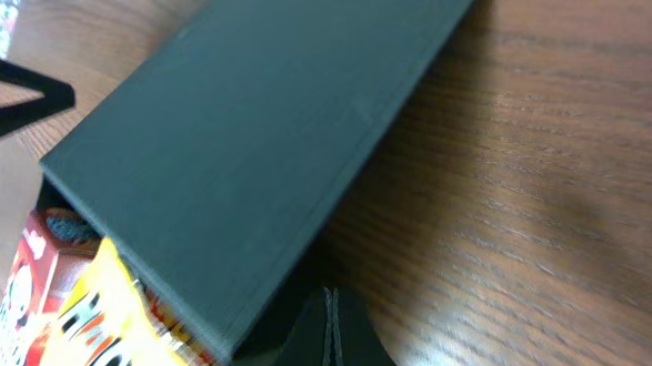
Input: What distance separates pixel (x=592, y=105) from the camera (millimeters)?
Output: Maybe 126 mm.
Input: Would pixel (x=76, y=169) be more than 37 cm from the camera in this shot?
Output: Nope
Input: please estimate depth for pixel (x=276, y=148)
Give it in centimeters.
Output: Maybe 13.9 cm.
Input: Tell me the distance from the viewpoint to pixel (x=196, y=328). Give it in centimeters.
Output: It's roughly 11.0 cm from the lens.
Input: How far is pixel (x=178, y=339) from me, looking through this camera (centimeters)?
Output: Pixel (x=178, y=339) sits about 12.3 cm away.
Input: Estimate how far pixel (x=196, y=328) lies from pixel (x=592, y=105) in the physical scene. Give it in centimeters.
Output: The distance is about 15.3 cm.
